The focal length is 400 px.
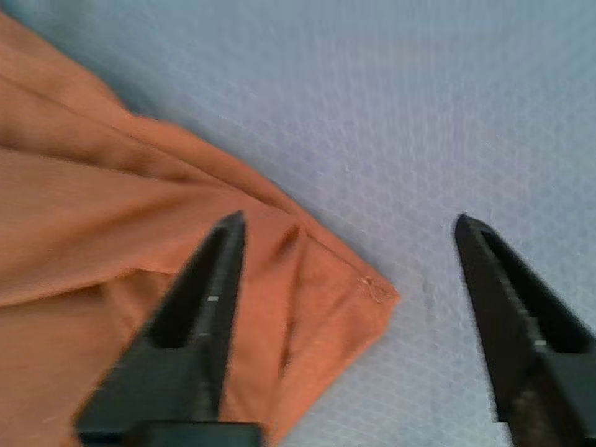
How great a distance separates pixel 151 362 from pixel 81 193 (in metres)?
0.117

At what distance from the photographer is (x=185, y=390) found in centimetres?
6.5

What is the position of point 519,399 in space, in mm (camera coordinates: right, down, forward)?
(41, 33, 72)

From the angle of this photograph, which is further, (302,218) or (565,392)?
(302,218)

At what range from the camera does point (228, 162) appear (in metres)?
0.186

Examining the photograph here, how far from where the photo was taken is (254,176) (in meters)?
0.189

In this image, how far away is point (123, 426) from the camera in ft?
0.197

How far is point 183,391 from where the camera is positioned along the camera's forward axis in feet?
0.212

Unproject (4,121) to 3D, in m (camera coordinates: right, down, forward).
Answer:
(-0.116, -0.040, 0.164)

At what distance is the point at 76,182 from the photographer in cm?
16.3

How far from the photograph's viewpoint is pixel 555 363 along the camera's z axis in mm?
64

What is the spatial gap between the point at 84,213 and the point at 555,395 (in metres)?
0.163

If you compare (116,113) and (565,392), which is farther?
(116,113)

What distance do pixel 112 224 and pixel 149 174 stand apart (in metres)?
0.027

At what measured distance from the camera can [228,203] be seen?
0.180 m

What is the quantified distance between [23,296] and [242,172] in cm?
10.1
